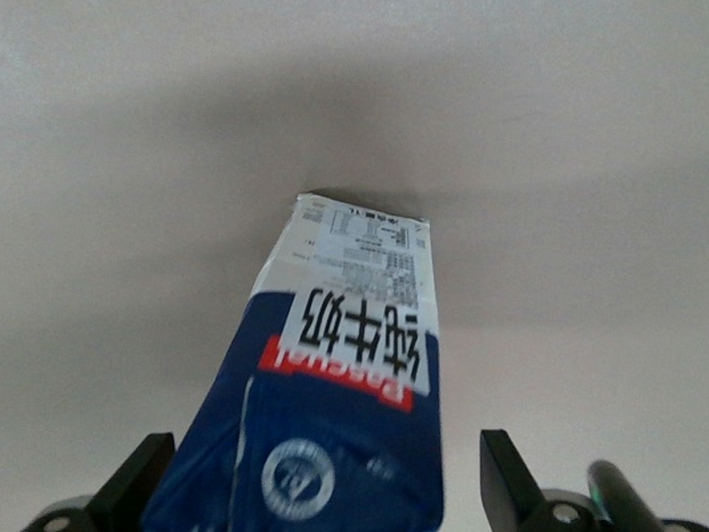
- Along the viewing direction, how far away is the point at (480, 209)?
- 28.1 cm.
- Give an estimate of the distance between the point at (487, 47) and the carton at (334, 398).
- 19.1 cm.
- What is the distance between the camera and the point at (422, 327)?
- 17.6 cm.
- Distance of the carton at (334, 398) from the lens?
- 13.5 cm.
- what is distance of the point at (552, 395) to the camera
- 33.4 cm.
